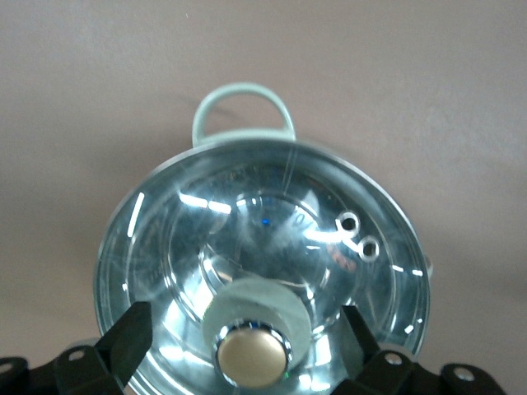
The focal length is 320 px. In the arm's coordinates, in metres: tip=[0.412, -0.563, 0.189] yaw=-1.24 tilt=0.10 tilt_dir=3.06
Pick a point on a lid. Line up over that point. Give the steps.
Lid: pixel (253, 234)
Going straight down, the gripper lands at: (250, 297)
Error right in the picture ≈ -0.007 m
Error up in the picture ≈ 0.008 m
Picture right, in the arm's axes = (cos(yaw), sin(yaw)) = (cos(-1.24), sin(-1.24)) = (0.325, -0.946)
Picture up, in the arm's axes = (-sin(yaw), cos(yaw)) = (0.946, 0.325)
Move = error right · picture right + error up · picture up = -0.007 · (0.325, -0.946) + 0.008 · (0.946, 0.325) = (0.005, 0.009) m
Target = tip + move = (0.412, -0.563) + (0.005, 0.009) = (0.417, -0.554) m
Length of the move = √(0.005² + 0.009²) = 0.010 m
Lined up before moving (within 0.02 m)? 0.010 < 0.02, so yes
